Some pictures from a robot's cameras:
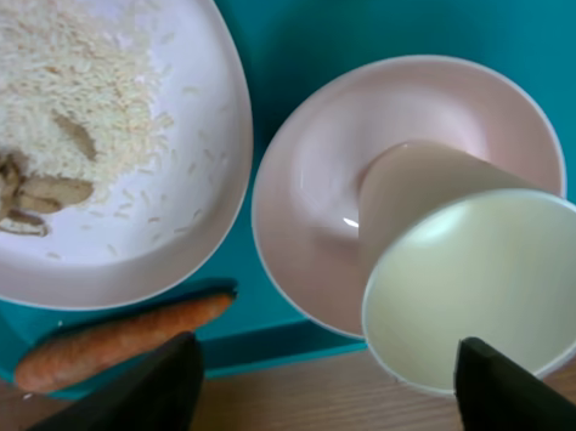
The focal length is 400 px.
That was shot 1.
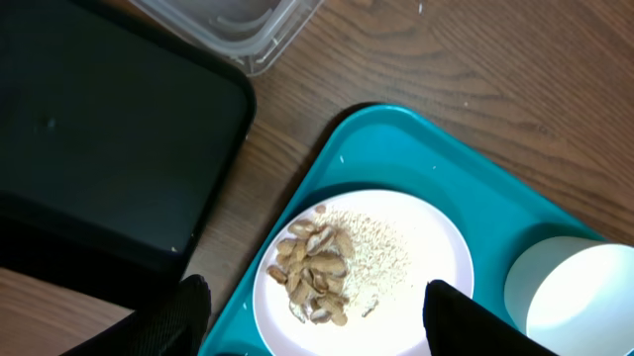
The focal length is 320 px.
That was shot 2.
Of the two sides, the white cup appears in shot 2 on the right.
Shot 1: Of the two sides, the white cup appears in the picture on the right.
